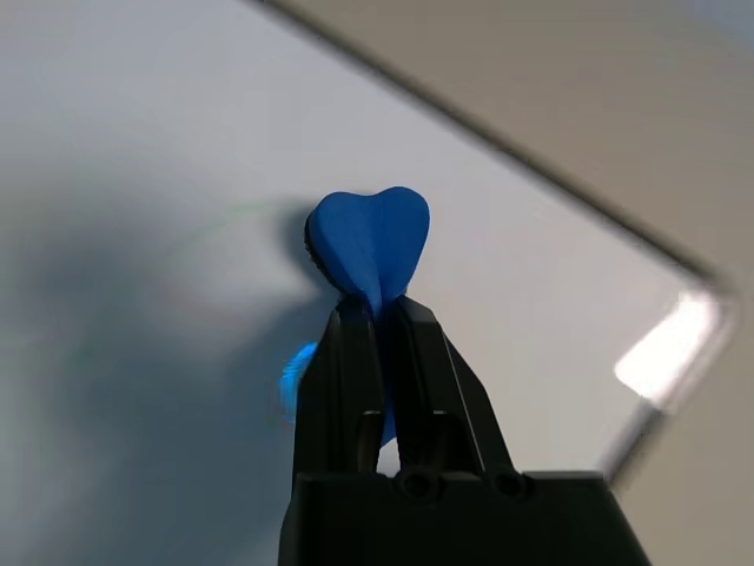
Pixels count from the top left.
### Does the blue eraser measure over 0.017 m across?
Yes.

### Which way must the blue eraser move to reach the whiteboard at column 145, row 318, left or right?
Left.

